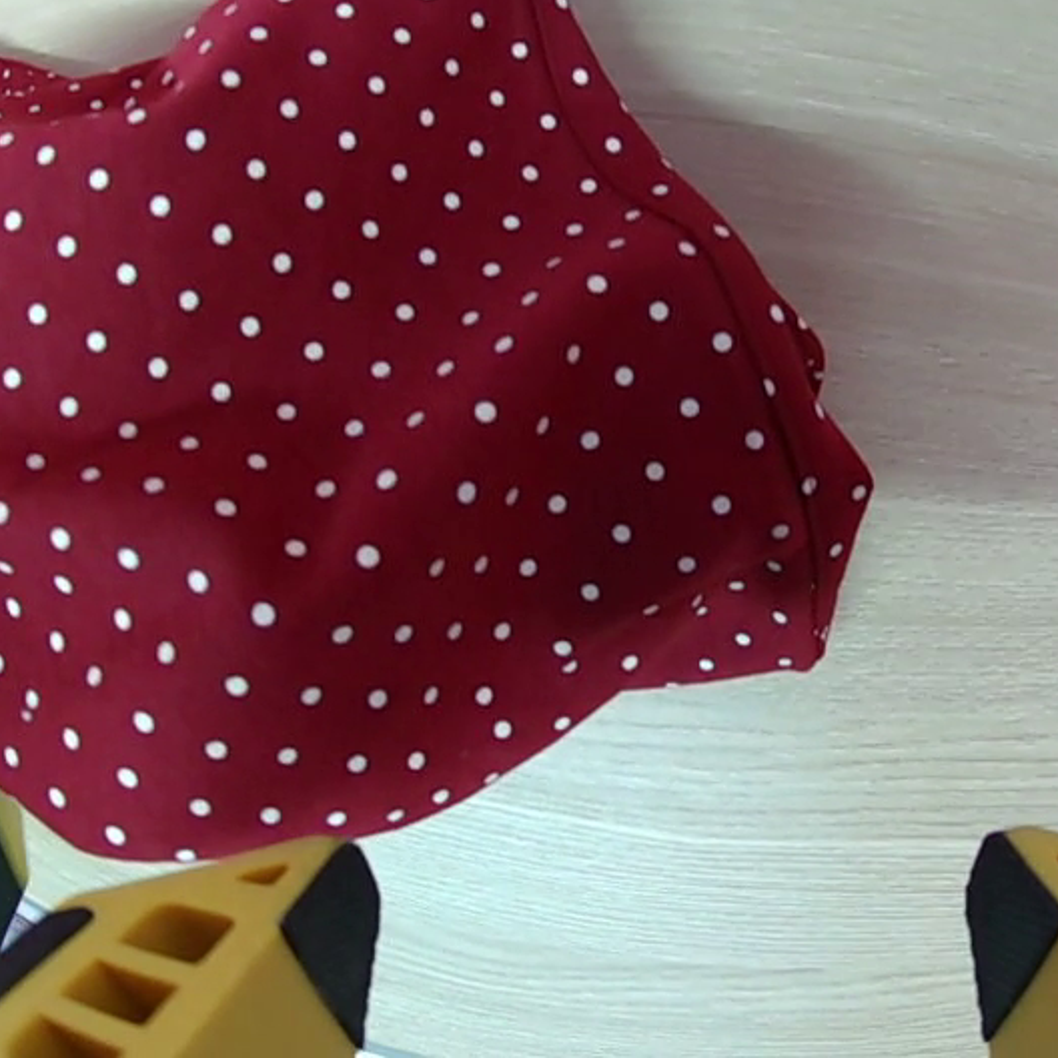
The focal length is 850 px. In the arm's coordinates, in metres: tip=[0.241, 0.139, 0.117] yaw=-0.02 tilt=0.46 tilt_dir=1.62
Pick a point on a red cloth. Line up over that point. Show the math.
Red cloth: pixel (325, 417)
Where the gripper would land: (683, 677)
Offset right in the image: about -0.072 m
Offset up in the image: about 0.059 m
Image right, in the arm's axes = (cos(yaw), sin(yaw)) = (cos(-0.02), sin(-0.02)) = (1.000, -0.020)
Image up, in the arm's axes = (-sin(yaw), cos(yaw)) = (0.020, 1.000)
Move = offset right * image right + offset up * image up = -0.072 * (1.000, -0.020) + 0.059 * (0.020, 1.000) = (-0.071, 0.060) m
New position = tip + move = (0.241, 0.139) + (-0.071, 0.060) = (0.170, 0.199) m
Length of the move = sqrt((-0.071)^2 + 0.060^2) = 0.093 m
Lined up to begin with (within 0.02 m)? 0.093 >= 0.02, so no
